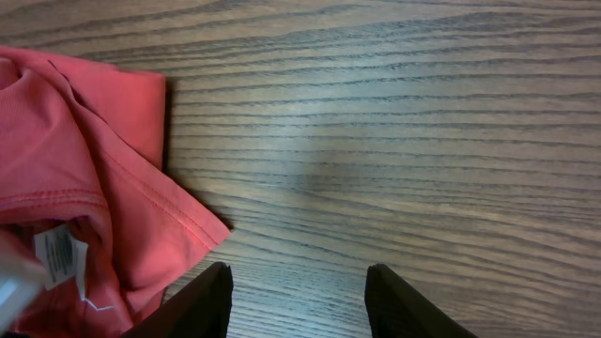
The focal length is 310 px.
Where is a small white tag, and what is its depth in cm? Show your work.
Position in the image: (61, 252)
Opposite edges: (58, 283), (61, 224)
Apparent size = sqrt((61 - 58)^2 + (283 - 224)^2) = 59 px
Physical size: about 3.5 cm
Distance from the camera = focal length * physical size / apparent size = 310 * 3.5 / 59 = 18.4 cm
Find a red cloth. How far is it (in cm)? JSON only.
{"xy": [82, 108], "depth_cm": 17.9}
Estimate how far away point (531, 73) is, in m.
0.181
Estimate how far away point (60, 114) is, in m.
0.166
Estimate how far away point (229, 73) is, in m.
0.201
